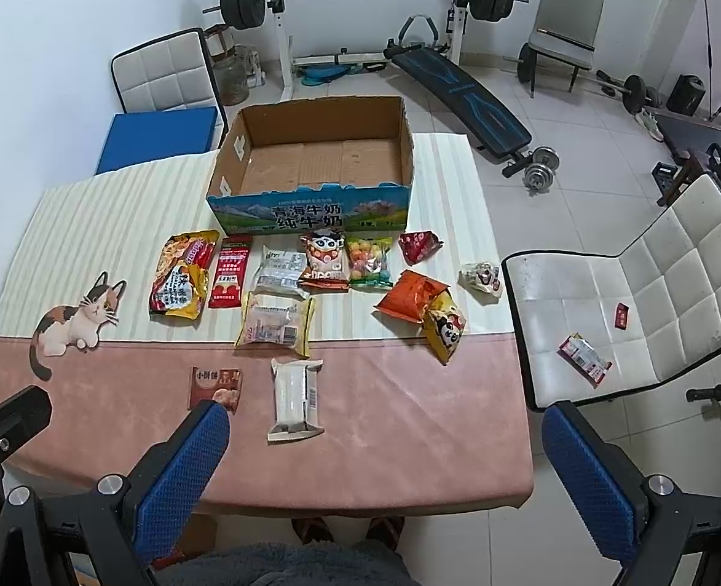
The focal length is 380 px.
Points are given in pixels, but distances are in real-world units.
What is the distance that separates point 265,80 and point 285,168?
1843mm

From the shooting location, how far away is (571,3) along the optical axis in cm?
142.9

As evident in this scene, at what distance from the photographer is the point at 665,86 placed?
1827mm

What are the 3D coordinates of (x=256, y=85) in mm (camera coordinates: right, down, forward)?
(-674, -1297, 2061)

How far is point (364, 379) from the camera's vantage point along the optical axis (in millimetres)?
512

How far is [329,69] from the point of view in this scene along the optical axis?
199.3 cm

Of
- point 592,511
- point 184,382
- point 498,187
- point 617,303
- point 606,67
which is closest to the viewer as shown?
point 592,511

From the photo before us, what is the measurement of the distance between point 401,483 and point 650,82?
308.6 centimetres

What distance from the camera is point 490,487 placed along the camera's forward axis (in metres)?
0.432

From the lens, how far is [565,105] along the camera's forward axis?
1.882 metres

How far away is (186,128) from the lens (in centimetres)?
110.2

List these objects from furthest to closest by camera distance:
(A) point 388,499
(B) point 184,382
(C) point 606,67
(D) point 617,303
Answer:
(C) point 606,67, (D) point 617,303, (B) point 184,382, (A) point 388,499

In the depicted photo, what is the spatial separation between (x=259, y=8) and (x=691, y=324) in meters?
2.148

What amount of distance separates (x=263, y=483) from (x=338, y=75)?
2.212m

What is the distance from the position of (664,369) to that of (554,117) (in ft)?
5.550

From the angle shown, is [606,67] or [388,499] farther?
[606,67]

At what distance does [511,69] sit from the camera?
6.784 feet

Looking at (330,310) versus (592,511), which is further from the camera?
(330,310)

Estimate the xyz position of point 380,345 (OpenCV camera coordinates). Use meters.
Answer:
(0.028, 0.075, 0.534)

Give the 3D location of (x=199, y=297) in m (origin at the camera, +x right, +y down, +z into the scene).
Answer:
(-0.256, 0.008, 0.563)

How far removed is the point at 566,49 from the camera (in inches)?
61.46

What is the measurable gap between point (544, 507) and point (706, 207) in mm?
975

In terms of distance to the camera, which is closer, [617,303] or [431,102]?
[617,303]
